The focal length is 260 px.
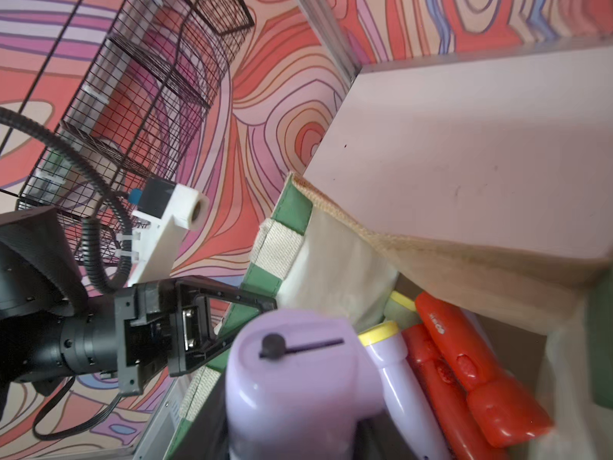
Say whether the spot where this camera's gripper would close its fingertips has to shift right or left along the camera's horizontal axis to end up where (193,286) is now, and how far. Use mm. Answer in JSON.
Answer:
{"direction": "left", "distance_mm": 86}

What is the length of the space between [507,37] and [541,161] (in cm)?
20.3

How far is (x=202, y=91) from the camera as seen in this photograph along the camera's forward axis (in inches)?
17.85

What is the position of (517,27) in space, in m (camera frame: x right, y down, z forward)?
(0.301, -0.271, 0.388)

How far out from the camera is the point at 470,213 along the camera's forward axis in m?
0.359

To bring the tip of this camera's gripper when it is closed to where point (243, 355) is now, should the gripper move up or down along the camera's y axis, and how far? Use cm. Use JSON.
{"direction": "up", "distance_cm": 1.9}

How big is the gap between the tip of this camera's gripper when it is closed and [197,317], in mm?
139

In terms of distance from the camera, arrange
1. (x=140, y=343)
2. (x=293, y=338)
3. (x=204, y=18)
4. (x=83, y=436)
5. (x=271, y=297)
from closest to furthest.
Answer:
(x=293, y=338) → (x=140, y=343) → (x=271, y=297) → (x=204, y=18) → (x=83, y=436)

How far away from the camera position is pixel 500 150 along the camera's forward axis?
37.0cm

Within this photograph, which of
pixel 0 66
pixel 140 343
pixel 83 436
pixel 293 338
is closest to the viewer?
pixel 293 338

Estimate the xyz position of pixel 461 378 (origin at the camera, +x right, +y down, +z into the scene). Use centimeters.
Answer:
(13.7, 12.3, 23.8)

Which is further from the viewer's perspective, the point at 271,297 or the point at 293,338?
the point at 271,297

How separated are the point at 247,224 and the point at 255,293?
0.392 meters

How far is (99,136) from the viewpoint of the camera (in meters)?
0.362

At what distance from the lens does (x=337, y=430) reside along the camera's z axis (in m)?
0.064

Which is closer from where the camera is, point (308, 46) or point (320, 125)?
point (308, 46)

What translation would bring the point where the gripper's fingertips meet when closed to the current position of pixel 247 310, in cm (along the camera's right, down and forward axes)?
(-4.8, 1.6, 13.2)

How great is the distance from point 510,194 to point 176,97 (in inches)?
20.21

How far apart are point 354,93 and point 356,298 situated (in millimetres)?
488

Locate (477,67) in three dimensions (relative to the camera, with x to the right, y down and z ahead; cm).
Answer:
(28.0, -24.9, 44.1)

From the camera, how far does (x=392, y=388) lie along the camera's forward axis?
0.256m

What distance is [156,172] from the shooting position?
445mm

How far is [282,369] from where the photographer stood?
6.6cm

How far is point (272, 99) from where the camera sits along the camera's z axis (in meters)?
0.555

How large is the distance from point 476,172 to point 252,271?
0.340 meters

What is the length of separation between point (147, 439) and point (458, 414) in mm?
662
